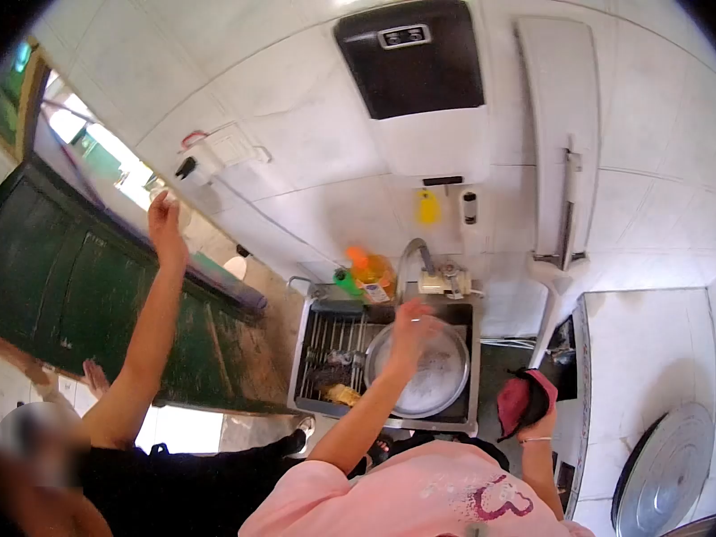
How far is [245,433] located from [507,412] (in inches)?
71.57

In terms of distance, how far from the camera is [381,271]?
74.4 cm

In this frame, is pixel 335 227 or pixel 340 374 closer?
pixel 335 227

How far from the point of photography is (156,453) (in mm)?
681

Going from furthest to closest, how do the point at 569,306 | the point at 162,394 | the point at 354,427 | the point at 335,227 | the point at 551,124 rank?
1. the point at 569,306
2. the point at 162,394
3. the point at 335,227
4. the point at 354,427
5. the point at 551,124

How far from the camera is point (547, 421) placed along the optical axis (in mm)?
369

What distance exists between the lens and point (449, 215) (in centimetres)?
52.1

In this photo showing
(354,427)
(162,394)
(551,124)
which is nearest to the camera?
(551,124)

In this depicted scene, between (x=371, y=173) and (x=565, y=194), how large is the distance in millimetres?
325

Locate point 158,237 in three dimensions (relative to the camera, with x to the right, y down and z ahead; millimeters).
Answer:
(-378, -65, 421)

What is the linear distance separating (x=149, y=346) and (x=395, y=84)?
0.594m

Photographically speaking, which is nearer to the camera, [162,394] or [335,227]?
[335,227]

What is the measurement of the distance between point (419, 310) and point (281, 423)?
1.460 m

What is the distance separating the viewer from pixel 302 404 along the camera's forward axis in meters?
0.827

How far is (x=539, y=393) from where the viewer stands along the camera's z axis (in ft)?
1.329

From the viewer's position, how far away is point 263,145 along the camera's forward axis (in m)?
0.449

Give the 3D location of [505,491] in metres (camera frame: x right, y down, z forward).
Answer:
(0.172, 0.258, 0.208)

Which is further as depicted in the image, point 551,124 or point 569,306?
point 569,306

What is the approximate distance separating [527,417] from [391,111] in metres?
0.561

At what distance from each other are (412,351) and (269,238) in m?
0.537

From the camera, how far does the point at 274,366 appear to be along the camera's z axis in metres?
1.714

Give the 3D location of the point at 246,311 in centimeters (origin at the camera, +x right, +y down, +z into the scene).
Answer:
(-83.3, 30.9, 193.2)

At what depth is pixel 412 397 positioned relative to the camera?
0.752m
